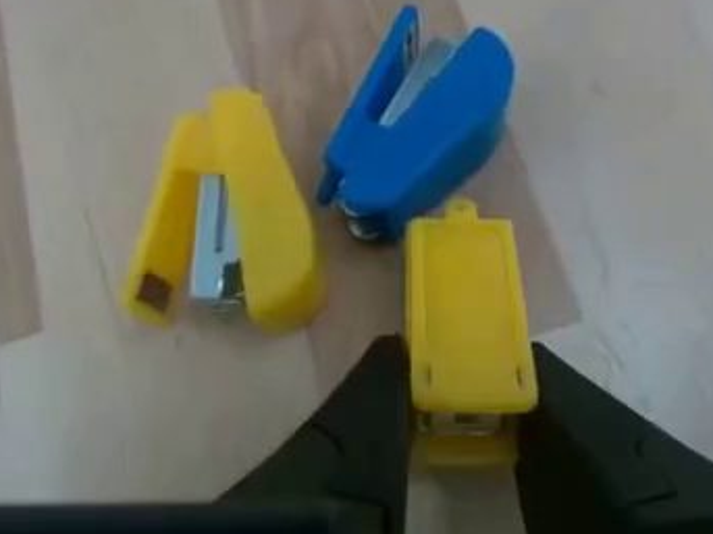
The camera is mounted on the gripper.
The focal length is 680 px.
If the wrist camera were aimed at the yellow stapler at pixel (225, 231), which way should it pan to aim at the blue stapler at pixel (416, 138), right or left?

Right.

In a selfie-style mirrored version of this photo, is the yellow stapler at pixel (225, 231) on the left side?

No.

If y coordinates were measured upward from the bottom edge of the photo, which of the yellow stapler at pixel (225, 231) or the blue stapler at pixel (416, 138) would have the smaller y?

The yellow stapler.

